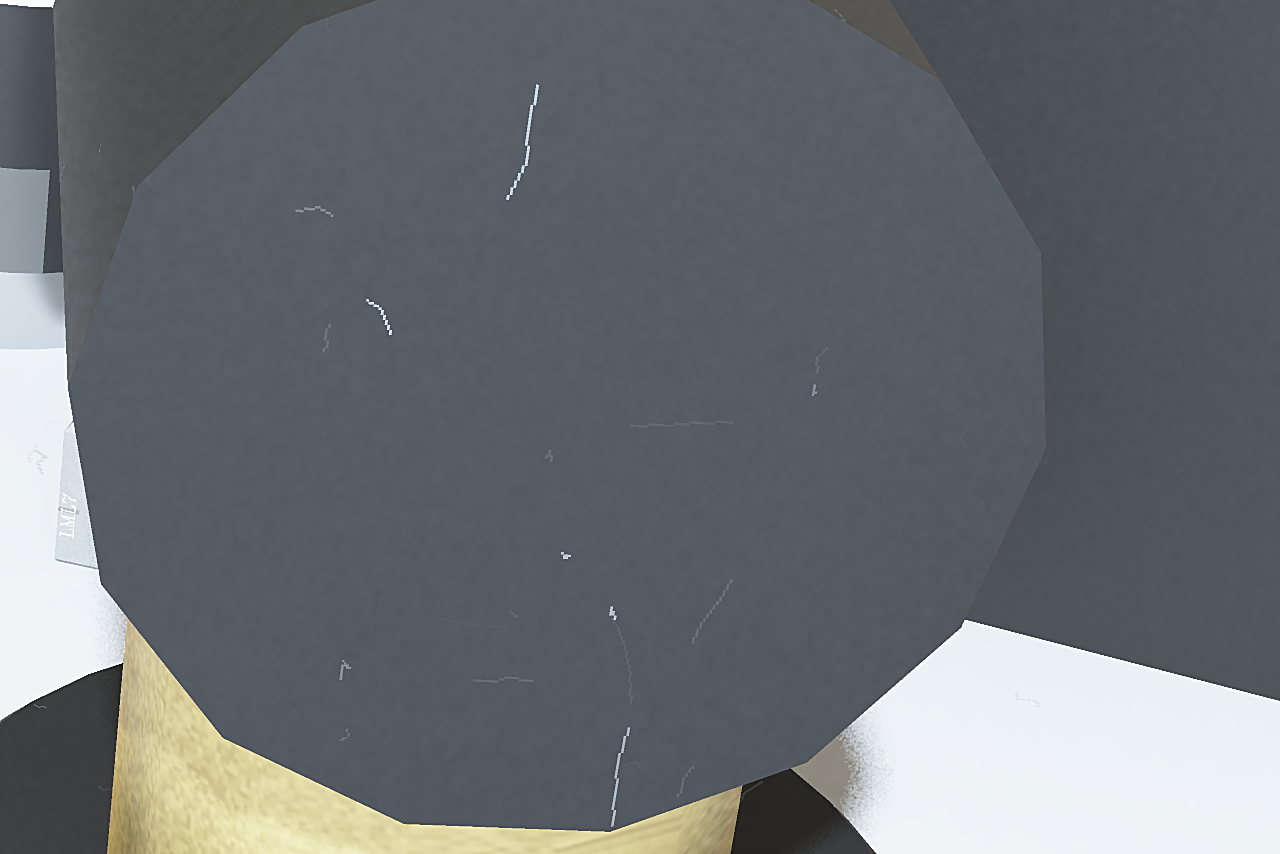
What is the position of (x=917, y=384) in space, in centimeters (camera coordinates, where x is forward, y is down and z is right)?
(35.8, -0.4, 2.8)

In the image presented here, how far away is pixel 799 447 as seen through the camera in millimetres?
359

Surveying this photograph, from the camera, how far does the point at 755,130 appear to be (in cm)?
34.3

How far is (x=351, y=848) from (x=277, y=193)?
0.089m

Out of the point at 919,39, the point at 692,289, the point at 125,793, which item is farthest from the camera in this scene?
the point at 919,39

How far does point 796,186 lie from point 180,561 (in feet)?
0.235

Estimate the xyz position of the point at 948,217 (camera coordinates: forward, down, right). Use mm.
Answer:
(350, -21, 30)

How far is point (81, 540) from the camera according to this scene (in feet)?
1.860

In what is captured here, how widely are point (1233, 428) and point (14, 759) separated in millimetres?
214

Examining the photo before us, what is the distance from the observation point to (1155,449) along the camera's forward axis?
57.3cm

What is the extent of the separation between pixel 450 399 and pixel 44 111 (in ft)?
0.937

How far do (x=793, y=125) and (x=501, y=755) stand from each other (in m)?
0.075

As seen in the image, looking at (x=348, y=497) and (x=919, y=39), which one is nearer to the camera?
(x=348, y=497)

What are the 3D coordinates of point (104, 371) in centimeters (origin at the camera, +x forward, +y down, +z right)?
(34.3, -0.5, -5.2)

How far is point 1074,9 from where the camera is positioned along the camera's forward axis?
54.9 cm

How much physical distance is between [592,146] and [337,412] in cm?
3.7

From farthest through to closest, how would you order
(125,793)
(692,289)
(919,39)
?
(919,39), (125,793), (692,289)

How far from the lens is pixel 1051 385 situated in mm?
574

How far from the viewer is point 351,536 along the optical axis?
35.6 cm

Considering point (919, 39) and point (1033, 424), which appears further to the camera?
point (919, 39)

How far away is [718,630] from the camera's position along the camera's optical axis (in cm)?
36.7

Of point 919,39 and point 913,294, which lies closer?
point 913,294

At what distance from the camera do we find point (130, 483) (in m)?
0.349
